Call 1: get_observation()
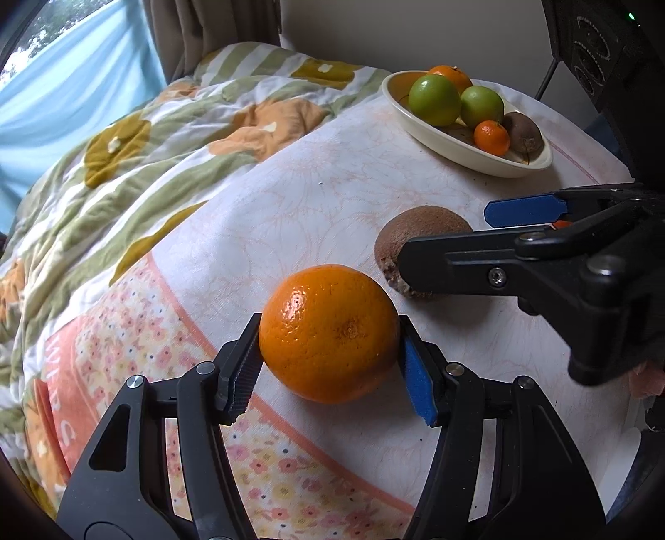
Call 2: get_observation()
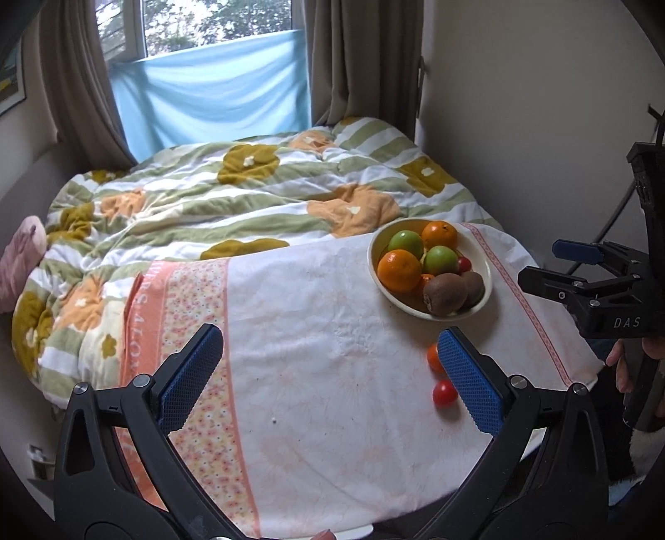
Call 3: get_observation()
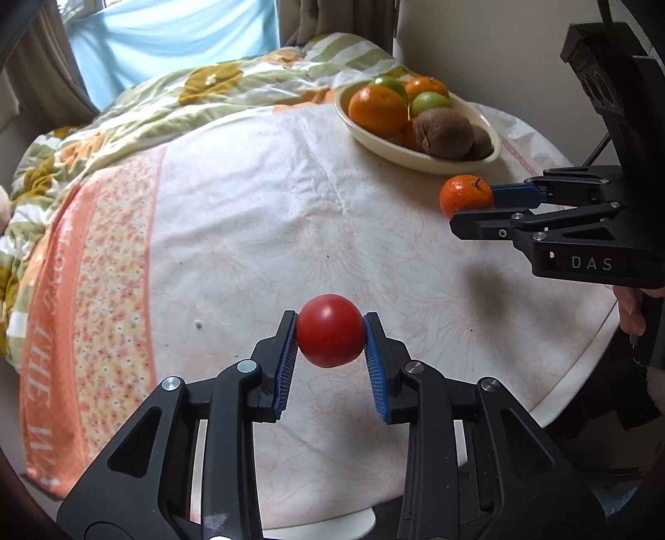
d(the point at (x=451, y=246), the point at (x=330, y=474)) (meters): 0.19
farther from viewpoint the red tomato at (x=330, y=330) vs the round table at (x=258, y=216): round table
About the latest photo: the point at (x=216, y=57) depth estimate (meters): 0.94
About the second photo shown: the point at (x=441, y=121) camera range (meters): 1.10
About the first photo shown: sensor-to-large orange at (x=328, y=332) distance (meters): 0.08
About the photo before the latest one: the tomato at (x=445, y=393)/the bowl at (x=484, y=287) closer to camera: tomato
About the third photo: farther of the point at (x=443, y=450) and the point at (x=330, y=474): point at (x=330, y=474)
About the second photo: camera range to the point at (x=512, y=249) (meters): 0.39
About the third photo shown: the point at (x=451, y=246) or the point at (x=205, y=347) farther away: point at (x=451, y=246)
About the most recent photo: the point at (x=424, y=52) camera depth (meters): 0.87
